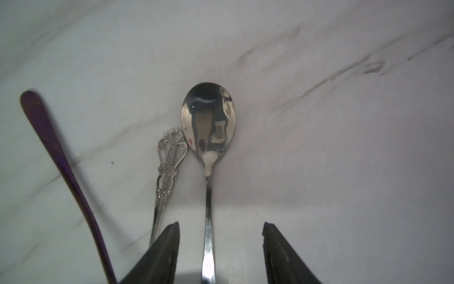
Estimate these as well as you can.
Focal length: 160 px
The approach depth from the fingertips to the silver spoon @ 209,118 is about 36 mm.
